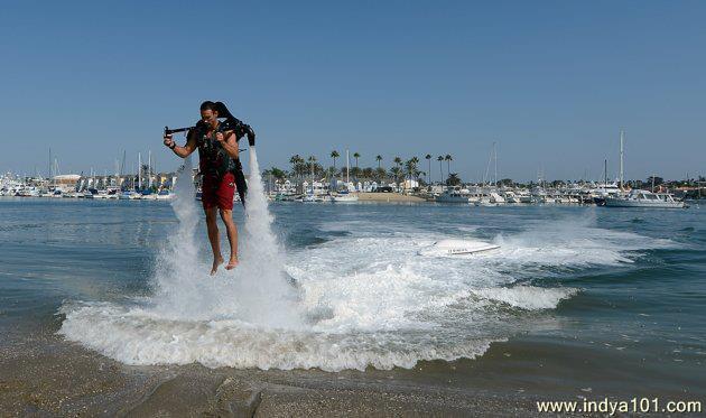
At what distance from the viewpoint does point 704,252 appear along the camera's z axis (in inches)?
947

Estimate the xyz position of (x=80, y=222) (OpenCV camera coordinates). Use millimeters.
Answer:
(-22825, 1125, 44281)

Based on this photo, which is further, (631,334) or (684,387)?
(631,334)

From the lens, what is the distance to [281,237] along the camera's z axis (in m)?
27.8

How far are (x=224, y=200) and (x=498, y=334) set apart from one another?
466cm

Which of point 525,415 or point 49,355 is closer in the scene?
point 525,415

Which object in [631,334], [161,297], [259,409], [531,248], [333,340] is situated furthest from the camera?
[531,248]

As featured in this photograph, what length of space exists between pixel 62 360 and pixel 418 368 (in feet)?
13.8

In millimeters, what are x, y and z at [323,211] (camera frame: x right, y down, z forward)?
(-4446, 336, 79250)

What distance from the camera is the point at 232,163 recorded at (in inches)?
315

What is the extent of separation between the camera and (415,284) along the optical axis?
40.1ft

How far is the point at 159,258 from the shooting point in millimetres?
18047

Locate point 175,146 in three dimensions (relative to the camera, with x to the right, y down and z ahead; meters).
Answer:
(-2.63, -0.93, 7.84)

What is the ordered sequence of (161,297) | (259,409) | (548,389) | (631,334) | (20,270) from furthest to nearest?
(20,270) > (161,297) > (631,334) > (548,389) > (259,409)

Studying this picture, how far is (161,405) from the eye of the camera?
488 centimetres

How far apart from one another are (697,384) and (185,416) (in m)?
5.67

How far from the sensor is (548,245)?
23531mm

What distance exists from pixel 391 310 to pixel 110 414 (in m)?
5.49

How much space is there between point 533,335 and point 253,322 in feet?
14.2

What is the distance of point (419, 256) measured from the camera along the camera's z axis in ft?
58.3

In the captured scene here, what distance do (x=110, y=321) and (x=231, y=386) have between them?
3.38m

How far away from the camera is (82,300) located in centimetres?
998
